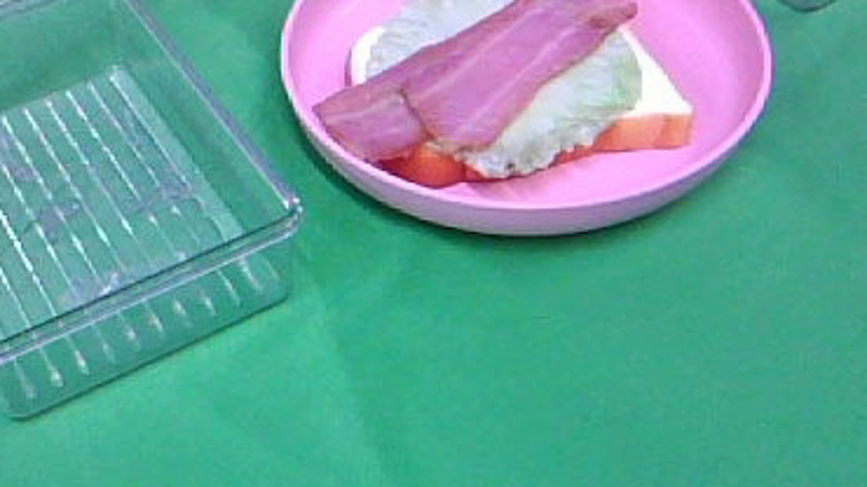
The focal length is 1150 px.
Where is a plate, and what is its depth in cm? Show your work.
Position in the image: (697, 22)
Edge pixels: (282, 69), (772, 69)
Size in pixels = 772 - 282 = 490 px
True size ≈ 20.8 cm
Distance = focal length × true size / size in pixels = 1150 × 20.8 / 490 = 48.8 cm
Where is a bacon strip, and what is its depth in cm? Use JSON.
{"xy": [458, 92], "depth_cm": 49.1}
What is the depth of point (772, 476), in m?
0.40
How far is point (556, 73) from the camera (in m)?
0.50
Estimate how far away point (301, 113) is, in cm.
48.8
